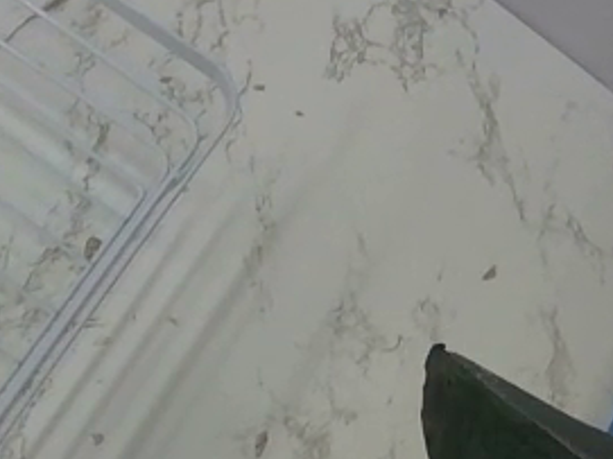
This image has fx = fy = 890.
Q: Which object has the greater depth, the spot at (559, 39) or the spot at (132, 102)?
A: The spot at (559, 39)
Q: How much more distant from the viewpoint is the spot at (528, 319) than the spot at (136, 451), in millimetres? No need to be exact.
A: 112 millimeters
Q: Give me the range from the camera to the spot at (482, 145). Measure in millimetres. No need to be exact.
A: 558 millimeters
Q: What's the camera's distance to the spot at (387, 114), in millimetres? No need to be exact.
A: 541 millimeters
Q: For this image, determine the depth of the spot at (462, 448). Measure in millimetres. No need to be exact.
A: 134 millimeters
